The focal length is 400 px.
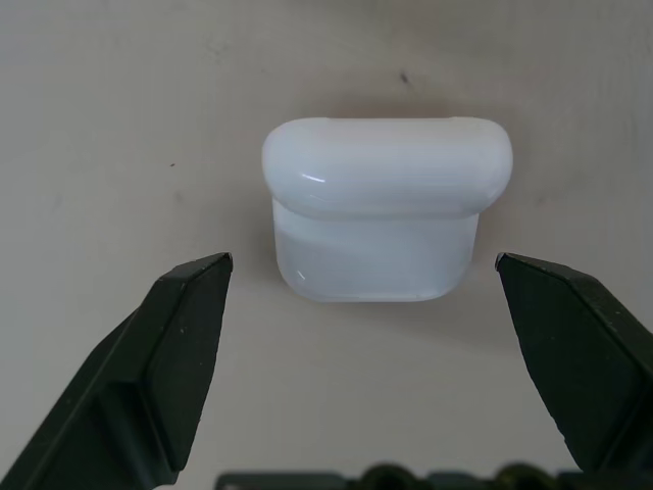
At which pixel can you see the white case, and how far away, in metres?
(387, 207), 0.082 metres

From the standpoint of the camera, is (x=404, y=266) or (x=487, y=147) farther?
(x=404, y=266)

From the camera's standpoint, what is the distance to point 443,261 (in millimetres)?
100

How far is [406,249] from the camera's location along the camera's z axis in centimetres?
9.8

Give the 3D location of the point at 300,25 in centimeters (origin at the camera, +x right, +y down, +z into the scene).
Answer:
(-0.6, -4.9, 8.9)

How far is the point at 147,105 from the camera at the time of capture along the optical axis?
3.85 inches

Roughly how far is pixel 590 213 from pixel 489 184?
0.047 meters

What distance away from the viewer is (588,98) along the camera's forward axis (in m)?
0.095

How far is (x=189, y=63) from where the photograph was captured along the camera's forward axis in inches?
3.68

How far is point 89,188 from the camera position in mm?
107

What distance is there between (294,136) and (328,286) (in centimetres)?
4.0

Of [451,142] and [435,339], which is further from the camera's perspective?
[435,339]

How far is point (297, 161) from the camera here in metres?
0.079

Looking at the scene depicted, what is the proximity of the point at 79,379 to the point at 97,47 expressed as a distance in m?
0.075

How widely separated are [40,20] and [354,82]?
0.238 feet

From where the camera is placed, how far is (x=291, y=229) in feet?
0.328

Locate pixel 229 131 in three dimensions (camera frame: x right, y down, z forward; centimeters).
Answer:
(-2.4, -2.8, 10.0)
